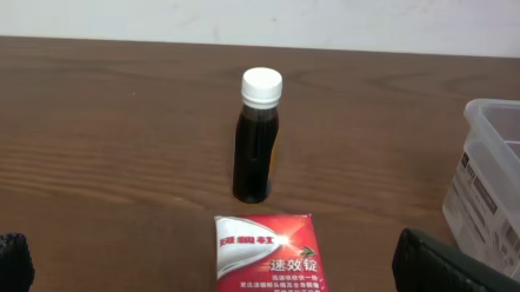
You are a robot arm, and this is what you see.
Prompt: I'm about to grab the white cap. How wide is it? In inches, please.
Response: 1.1 inches

